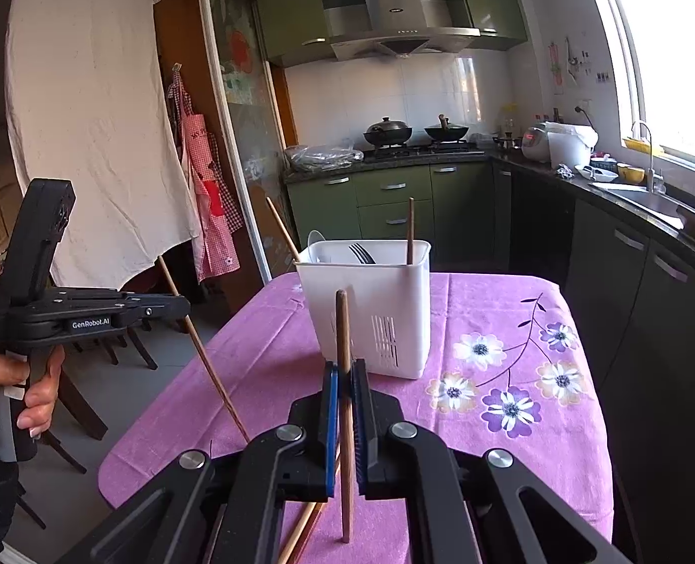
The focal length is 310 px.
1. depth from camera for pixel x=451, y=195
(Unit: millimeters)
1754
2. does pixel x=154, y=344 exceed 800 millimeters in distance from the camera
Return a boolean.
true
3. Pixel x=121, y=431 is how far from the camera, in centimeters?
113.9
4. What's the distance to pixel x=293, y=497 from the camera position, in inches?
2.4
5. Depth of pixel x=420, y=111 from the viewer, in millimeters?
1976
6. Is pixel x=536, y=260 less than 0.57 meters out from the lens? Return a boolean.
false
